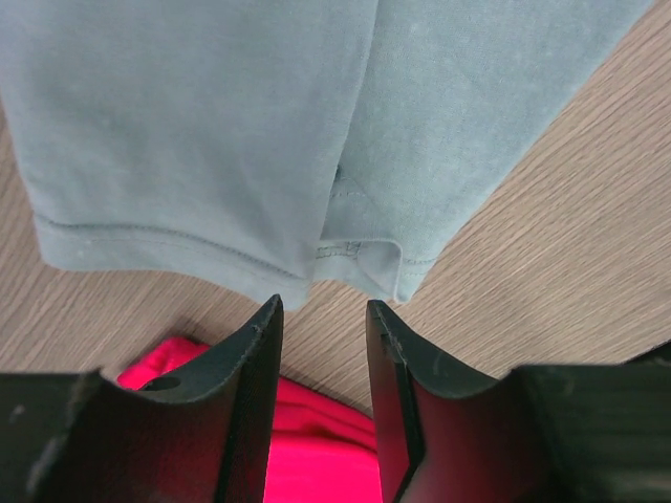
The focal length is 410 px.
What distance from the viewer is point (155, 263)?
0.19 metres

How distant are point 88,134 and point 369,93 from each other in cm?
10.8

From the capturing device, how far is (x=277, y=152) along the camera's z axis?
16.1 centimetres

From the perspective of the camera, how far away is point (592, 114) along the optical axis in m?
0.15

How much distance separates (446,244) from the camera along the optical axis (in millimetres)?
186

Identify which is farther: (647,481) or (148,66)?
(148,66)

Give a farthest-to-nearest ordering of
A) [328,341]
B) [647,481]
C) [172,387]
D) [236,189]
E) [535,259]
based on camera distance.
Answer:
[328,341]
[535,259]
[236,189]
[172,387]
[647,481]

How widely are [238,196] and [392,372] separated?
0.11 metres

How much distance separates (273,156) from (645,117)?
0.463 feet

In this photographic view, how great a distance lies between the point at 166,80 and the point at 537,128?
0.14m

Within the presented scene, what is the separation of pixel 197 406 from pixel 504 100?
0.478 feet

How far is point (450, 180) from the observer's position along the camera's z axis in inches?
6.58

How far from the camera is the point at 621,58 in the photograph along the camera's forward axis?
0.14 meters

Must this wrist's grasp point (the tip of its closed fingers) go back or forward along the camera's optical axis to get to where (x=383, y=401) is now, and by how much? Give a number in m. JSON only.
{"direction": "back", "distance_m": 0.051}

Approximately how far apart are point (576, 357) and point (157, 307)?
23.1cm

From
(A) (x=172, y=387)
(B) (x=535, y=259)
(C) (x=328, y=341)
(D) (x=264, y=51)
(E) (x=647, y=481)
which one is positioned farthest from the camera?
(C) (x=328, y=341)

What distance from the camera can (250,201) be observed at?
174 mm

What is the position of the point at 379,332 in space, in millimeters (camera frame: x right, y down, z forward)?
(11, 21, 109)

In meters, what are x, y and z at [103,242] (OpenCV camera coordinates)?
(-0.106, -0.005, 0.185)

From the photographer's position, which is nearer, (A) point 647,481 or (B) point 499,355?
(A) point 647,481

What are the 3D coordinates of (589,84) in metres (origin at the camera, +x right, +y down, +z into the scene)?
(0.090, -0.060, 0.145)

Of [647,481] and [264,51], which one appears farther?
[264,51]

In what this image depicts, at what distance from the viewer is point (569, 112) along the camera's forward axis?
0.495 ft

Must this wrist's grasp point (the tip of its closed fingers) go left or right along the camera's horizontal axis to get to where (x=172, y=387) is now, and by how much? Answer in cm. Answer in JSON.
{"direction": "left", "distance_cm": 2.5}

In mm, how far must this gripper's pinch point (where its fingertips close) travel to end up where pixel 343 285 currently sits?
53

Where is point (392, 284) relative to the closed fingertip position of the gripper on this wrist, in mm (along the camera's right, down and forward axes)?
(28, -5, 34)

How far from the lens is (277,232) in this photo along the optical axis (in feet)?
0.60
